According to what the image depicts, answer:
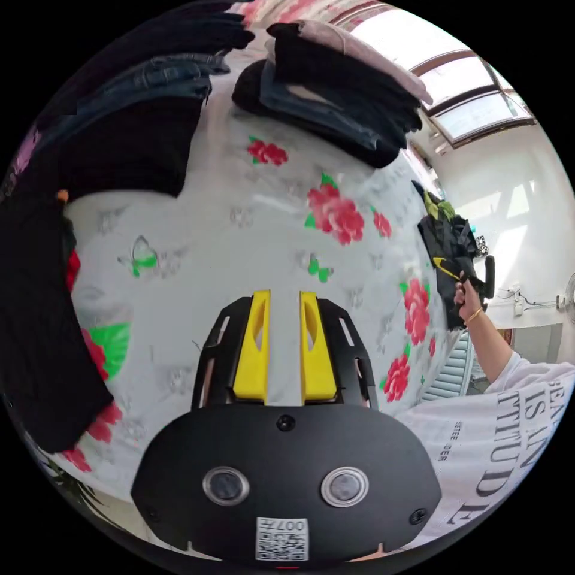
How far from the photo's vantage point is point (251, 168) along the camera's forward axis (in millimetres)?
219

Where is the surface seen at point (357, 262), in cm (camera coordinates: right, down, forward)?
(12.1, -5.4, 28.6)

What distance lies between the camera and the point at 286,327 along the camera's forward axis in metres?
0.206

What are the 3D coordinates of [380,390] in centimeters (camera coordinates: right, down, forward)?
(19.5, 21.4, 30.0)

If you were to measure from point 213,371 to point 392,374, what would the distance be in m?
0.412

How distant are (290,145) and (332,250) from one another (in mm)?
244

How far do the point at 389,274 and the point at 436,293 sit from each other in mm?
463

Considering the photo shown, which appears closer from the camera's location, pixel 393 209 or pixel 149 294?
pixel 149 294

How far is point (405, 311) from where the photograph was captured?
375 mm

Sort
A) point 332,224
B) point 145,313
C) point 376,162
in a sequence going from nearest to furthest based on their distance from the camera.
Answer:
1. point 145,313
2. point 332,224
3. point 376,162

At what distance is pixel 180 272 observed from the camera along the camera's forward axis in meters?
0.159

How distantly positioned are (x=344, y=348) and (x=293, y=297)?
0.464ft

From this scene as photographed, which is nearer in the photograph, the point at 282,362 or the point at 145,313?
the point at 145,313

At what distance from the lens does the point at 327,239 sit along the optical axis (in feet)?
0.856

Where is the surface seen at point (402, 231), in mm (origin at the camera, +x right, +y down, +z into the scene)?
(329, -177, 411)

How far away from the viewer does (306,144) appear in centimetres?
29.1

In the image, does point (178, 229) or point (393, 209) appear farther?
point (393, 209)

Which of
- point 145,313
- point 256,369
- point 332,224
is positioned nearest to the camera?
point 256,369

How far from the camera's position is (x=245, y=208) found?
20.5 centimetres

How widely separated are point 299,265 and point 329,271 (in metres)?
0.052

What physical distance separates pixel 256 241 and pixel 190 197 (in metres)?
0.107

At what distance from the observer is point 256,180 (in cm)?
21.9

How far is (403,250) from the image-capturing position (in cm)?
38.9
